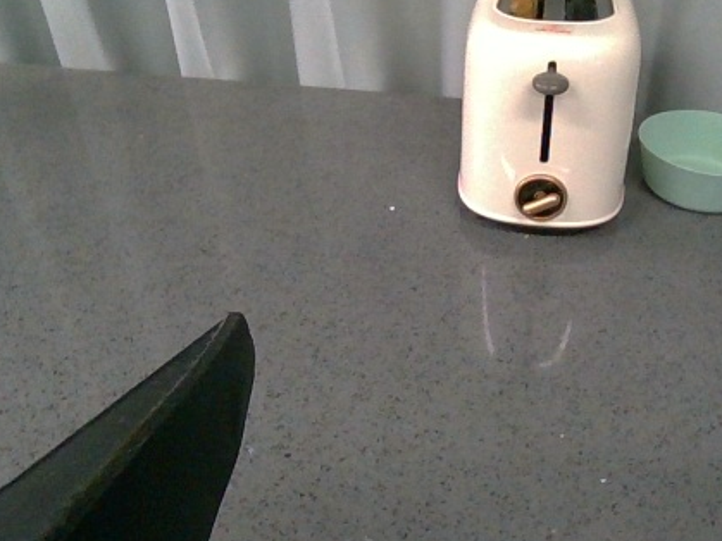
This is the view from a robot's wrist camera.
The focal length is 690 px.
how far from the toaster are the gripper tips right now 14.5 inches
